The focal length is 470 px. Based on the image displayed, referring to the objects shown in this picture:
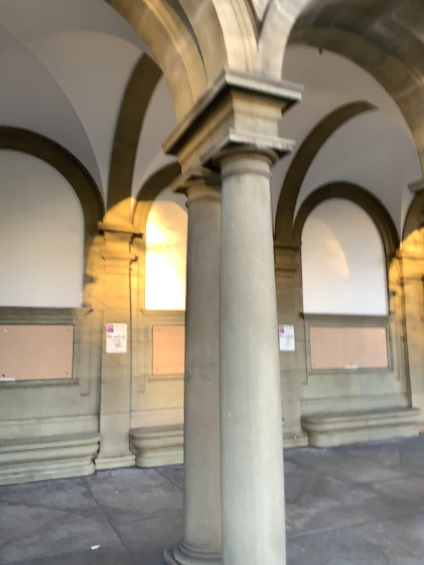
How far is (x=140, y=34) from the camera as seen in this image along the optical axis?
13.7 ft

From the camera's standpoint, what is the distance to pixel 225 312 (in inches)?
125

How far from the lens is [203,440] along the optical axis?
11.8 feet

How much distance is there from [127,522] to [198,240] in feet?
9.00

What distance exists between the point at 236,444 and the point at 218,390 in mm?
440

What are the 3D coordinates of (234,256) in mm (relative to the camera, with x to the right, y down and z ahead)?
(152, -175, 3162)

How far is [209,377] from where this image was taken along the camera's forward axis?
3.59m

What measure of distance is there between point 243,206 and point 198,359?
4.06 ft

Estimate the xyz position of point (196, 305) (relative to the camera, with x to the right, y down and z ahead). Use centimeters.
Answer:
(-12, 18, 375)

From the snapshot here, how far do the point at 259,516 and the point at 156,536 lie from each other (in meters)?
1.68

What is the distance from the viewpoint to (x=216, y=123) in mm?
3385

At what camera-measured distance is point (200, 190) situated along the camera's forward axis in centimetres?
384

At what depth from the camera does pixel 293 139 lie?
134 inches

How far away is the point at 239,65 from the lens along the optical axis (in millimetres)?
3334

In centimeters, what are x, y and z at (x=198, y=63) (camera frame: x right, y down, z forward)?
(-10, -175, 376)

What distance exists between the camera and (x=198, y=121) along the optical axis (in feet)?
12.1

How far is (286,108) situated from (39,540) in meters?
4.08

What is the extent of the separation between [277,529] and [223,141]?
2.56 m
